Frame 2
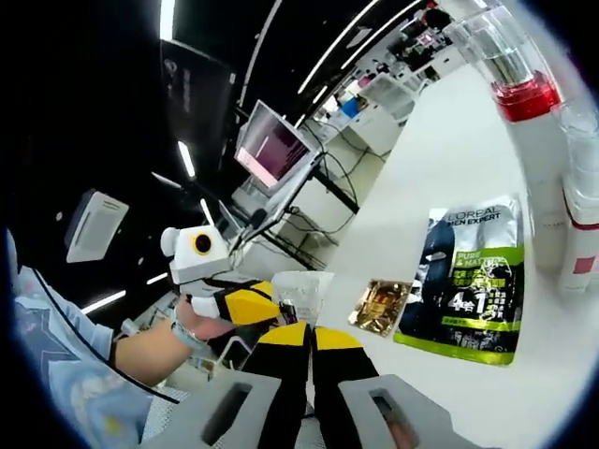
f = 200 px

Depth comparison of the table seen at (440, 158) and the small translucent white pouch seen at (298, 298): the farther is the table.
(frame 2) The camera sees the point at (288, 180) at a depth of 637 millimeters.
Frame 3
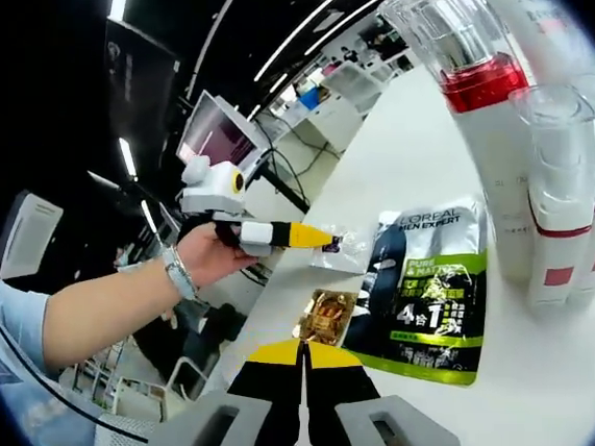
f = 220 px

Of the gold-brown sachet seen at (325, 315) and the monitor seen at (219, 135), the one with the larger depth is the monitor.
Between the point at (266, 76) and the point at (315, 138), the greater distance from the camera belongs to the point at (266, 76).
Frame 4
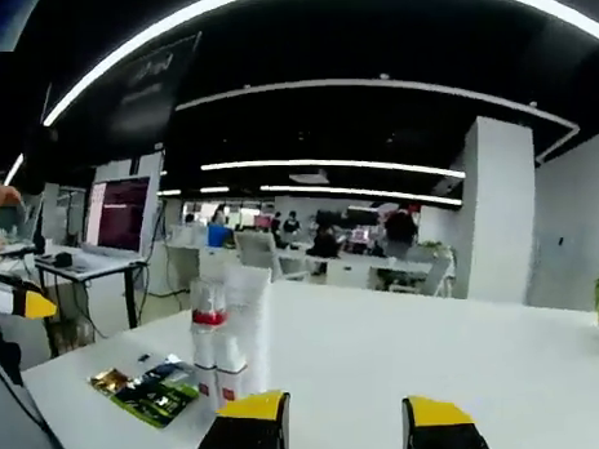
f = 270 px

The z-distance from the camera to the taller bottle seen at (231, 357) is 248 millimeters.
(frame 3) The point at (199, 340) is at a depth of 991 millimeters.
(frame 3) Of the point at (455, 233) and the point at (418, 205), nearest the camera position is the point at (455, 233).
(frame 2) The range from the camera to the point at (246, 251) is 1577 millimeters.
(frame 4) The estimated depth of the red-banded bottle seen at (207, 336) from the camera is 254 millimeters.
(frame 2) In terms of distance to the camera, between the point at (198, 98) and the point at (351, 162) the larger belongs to the point at (351, 162).
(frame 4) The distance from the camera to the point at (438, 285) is 1798 millimeters.
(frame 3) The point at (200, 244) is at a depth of 240 millimeters.
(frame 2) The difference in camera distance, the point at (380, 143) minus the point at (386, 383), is 2365 millimeters.
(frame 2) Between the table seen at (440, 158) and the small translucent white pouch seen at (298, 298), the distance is 319 millimeters.
